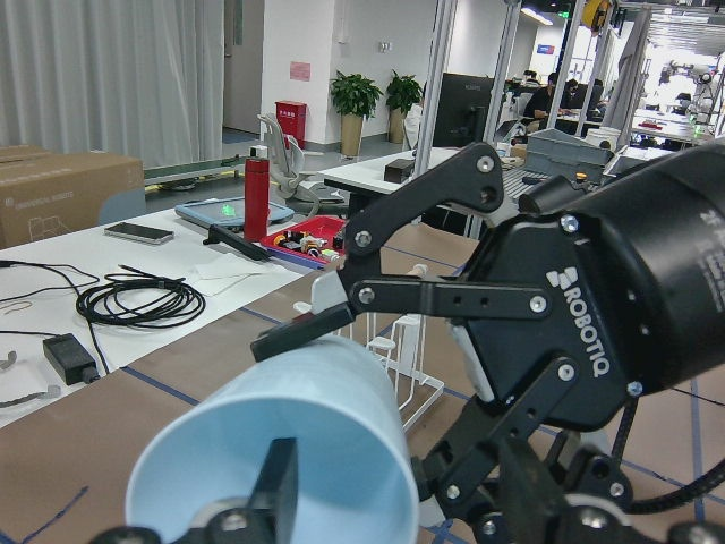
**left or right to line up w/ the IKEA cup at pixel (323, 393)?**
left

